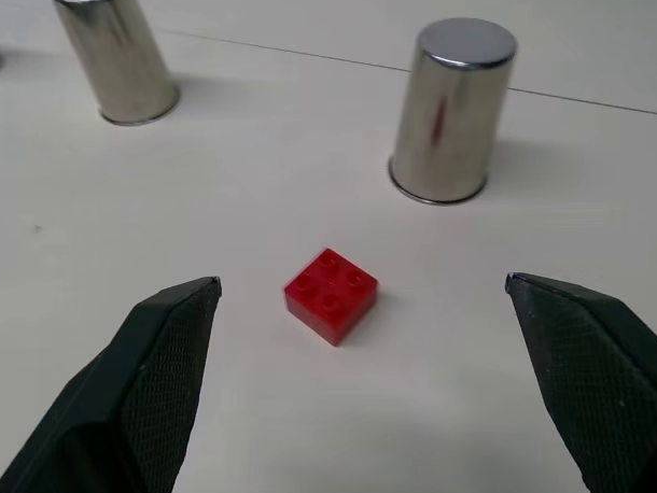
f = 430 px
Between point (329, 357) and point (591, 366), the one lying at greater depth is point (329, 357).
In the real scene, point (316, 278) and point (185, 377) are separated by 11.1 centimetres, point to point.
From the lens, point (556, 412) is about 8.2 centimetres away.
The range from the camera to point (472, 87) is 19.0 centimetres.
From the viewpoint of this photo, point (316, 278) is 18.6 centimetres away.
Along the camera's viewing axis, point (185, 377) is 7.8 centimetres out.
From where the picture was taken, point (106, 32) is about 24.7 centimetres away.
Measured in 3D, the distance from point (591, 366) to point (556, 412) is 1.6 centimetres.
